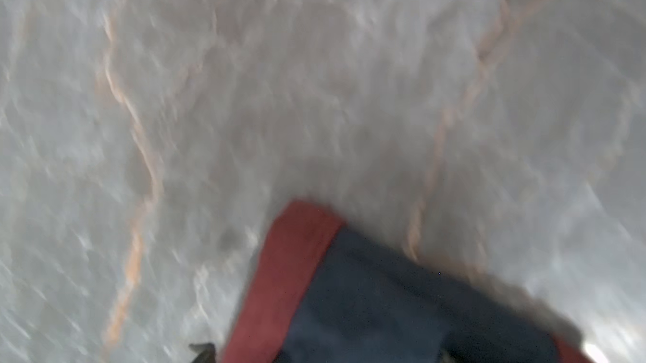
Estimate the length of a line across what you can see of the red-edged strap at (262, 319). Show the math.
True size ≈ 1.8 cm
Endpoints: (242, 309), (287, 332)
Apparent size = √((287 - 242)² + (332 - 309)²) = 51 px
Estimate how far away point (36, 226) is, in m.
0.141
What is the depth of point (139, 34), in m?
0.109
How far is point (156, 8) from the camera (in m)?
0.106
